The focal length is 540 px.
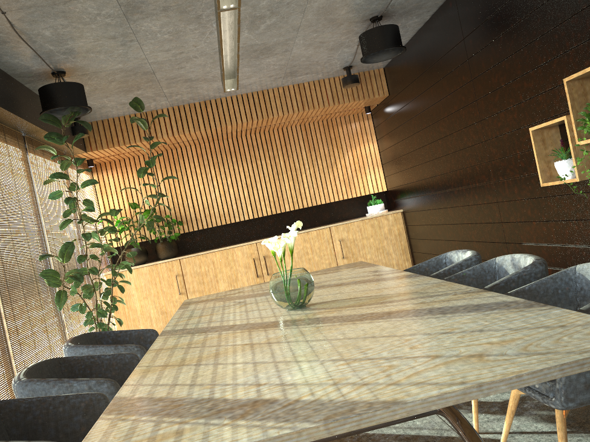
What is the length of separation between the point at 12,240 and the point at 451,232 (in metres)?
5.15

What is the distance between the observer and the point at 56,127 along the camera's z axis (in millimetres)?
6593

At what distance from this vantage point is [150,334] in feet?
14.7

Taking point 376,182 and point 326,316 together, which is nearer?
point 326,316

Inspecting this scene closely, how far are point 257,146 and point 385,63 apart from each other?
2.64 m

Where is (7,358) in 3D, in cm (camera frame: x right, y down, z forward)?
(-246, 118, 456)

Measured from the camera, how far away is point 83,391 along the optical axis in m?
2.95

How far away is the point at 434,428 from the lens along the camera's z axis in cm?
341

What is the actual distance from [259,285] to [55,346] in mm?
2406

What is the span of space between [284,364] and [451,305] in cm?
91

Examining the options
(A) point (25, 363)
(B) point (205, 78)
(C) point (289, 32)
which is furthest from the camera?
(B) point (205, 78)

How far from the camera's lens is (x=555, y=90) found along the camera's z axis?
172 inches

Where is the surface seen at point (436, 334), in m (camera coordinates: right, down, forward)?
(0.56, 0.45, 2.11)

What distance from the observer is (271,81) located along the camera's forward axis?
25.3 ft

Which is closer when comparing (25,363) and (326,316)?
(326,316)

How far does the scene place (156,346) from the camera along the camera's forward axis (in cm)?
312

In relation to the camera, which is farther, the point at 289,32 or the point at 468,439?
the point at 289,32

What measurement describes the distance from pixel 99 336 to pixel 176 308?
13.3 ft

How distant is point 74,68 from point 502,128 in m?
4.40

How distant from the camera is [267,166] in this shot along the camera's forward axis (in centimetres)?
924

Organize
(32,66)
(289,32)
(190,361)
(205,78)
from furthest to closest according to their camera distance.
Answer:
(205,78) > (289,32) > (32,66) > (190,361)

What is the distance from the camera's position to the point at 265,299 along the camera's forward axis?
4.13 m

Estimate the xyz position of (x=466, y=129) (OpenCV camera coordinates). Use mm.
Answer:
(1925, -1029, 6048)
